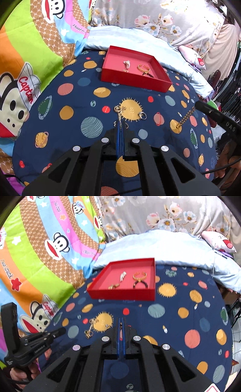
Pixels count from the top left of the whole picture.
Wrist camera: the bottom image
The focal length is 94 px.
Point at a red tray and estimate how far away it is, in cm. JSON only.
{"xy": [120, 294], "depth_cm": 29.5}
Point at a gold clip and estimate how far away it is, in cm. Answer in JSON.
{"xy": [113, 286], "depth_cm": 37.2}
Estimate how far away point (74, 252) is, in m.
0.572
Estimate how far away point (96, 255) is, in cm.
63.9
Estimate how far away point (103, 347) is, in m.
0.070
